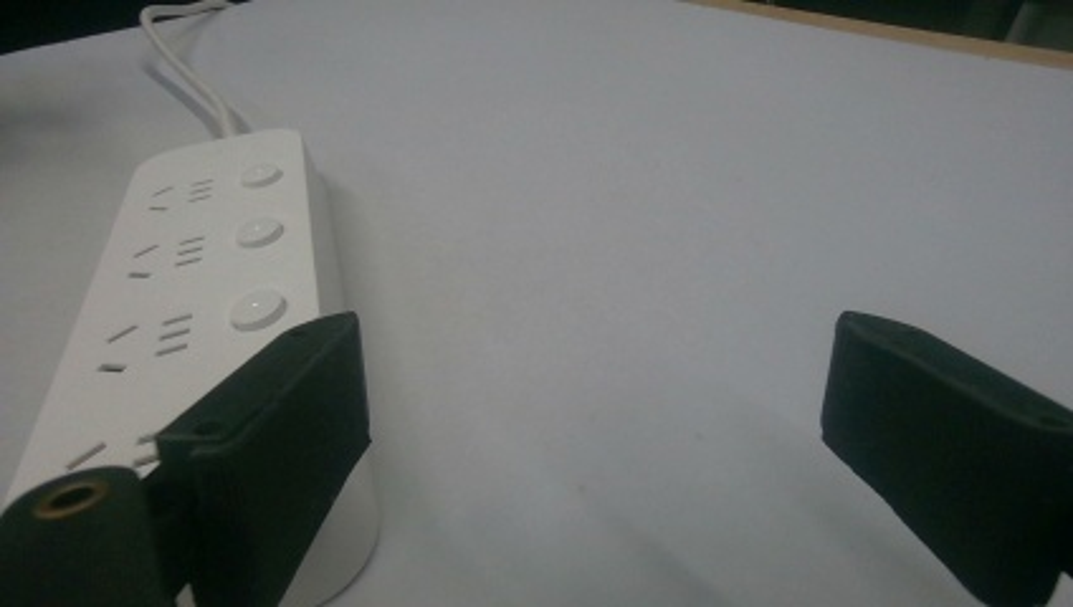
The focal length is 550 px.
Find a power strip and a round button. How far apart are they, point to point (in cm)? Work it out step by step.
Power strip: pixel (218, 271), depth: about 17.2 cm
Round button: pixel (259, 309), depth: about 15.5 cm
Gap across the image: about 2.4 cm
Depth gap = 17.2 - 15.5 = 1.7 cm
Distance = sqrt(gap across the image^2 + depth gap^2) = sqrt(2.4^2 + 1.7^2) = 2.9 cm
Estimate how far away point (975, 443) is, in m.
0.067
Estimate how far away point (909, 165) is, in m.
0.248
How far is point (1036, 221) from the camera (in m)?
0.212
